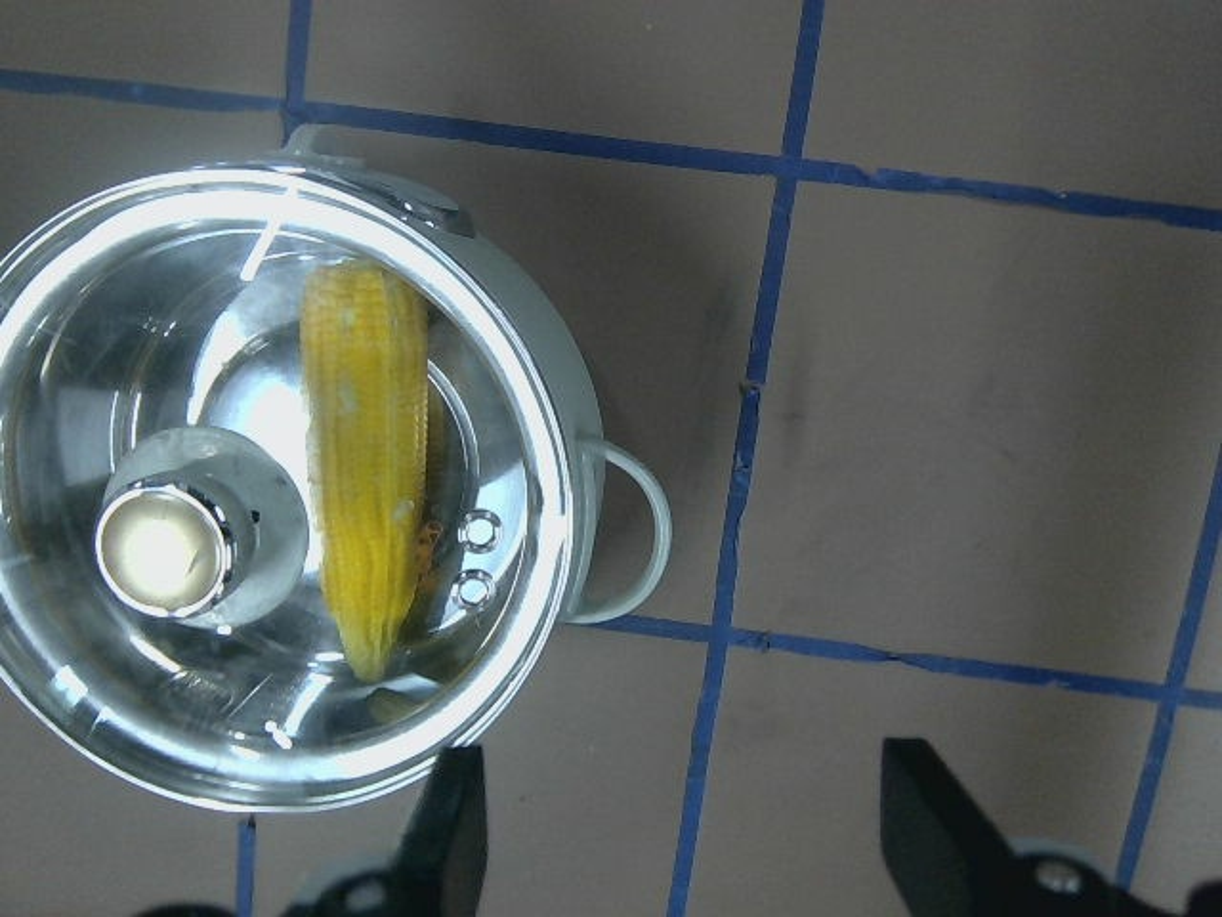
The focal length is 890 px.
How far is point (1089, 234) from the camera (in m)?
0.422
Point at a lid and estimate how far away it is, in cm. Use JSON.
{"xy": [184, 488], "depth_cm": 28.2}
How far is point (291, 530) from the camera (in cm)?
32.1
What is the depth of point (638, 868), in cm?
49.3
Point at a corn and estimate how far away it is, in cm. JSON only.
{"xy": [363, 316], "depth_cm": 34.9}
